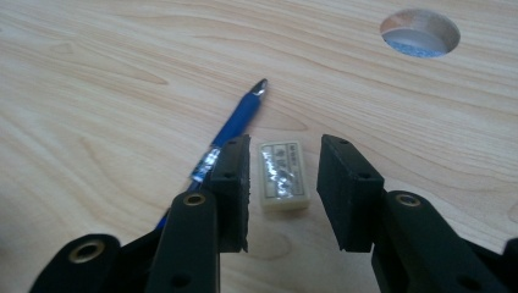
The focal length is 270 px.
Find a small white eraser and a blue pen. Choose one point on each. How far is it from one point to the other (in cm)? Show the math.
Small white eraser: at (281, 177), depth ~ 12.5 cm
Blue pen: at (236, 126), depth ~ 14.6 cm
Gap across the image ~ 3.4 cm
Depth gap = 14.6 - 12.5 = 2.1 cm
Straight-line distance = sqrt(gap across the image**2 + depth gap**2) = sqrt(3.4**2 + 2.1**2) = 4.0 cm
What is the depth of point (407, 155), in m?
0.137
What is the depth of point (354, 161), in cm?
8.3
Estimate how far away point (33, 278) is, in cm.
12.5
